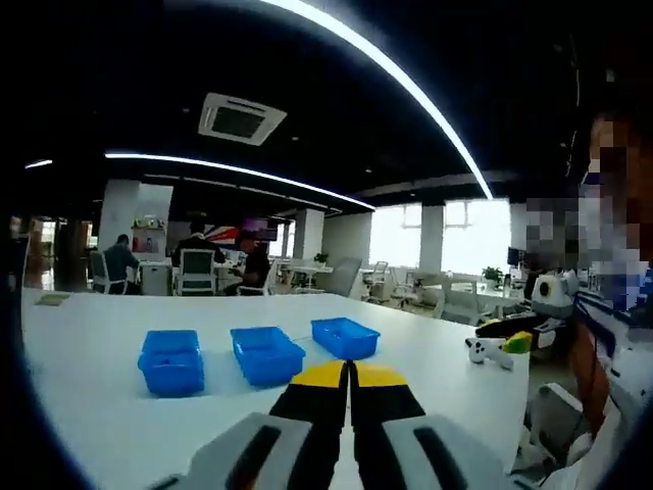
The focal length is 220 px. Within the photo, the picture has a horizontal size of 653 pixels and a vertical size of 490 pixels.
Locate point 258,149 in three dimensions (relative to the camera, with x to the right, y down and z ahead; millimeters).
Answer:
(-1320, -1804, 2907)

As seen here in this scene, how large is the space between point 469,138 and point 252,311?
3.048 meters

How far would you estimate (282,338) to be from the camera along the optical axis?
392 millimetres

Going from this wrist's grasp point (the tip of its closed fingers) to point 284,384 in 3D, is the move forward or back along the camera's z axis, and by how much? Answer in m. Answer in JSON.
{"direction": "forward", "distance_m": 0.194}

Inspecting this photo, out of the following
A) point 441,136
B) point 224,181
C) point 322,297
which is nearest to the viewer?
point 322,297

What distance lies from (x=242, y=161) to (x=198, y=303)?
11.444 feet

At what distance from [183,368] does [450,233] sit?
15.317 feet

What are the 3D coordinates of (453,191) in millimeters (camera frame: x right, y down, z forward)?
(2315, -1469, 3836)

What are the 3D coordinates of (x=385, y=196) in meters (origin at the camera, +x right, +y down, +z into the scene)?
(0.982, -1.481, 4.599)

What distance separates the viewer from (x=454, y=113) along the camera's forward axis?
1734 millimetres

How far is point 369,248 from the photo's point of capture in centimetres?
486.7

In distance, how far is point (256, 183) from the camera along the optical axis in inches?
162.13

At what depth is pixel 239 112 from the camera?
67.27 inches

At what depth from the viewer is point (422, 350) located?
51.3 centimetres

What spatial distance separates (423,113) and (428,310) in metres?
3.348

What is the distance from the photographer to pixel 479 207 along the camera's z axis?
3692 mm

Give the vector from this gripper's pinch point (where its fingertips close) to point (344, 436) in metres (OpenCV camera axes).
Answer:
(0.006, 0.174, 0.087)

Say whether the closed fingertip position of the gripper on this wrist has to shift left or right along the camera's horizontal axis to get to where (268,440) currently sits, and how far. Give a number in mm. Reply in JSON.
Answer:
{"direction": "left", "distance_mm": 19}

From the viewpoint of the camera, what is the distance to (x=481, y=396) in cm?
27.6

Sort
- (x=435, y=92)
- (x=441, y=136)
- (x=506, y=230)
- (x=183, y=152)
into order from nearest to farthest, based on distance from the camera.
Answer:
(x=435, y=92) < (x=441, y=136) < (x=183, y=152) < (x=506, y=230)

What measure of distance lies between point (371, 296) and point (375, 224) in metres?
1.722

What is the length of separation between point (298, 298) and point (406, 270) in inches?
149.57

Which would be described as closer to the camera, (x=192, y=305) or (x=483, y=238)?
(x=192, y=305)

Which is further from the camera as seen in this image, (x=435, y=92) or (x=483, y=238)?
(x=483, y=238)

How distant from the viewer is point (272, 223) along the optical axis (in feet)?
16.036

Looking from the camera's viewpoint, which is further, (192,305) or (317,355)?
(192,305)

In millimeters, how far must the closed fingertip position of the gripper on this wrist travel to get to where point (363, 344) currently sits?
352
